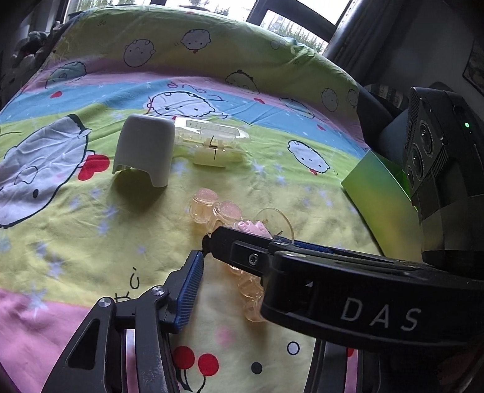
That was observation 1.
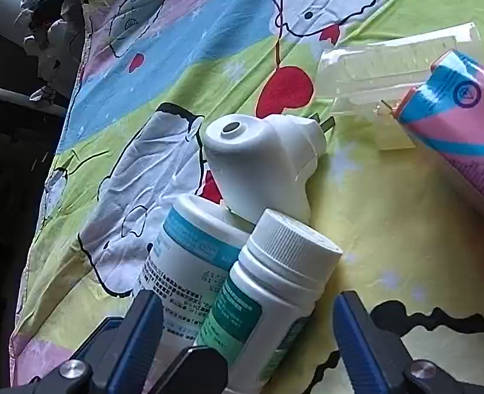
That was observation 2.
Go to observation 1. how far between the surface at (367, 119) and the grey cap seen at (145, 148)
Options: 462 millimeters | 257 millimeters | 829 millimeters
829 millimeters
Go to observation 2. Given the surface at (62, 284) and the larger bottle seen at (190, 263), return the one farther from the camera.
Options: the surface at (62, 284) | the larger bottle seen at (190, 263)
the surface at (62, 284)
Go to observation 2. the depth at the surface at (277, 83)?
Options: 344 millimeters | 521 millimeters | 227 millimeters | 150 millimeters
227 millimeters
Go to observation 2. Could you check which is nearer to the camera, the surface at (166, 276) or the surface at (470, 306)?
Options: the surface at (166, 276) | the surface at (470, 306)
the surface at (470, 306)
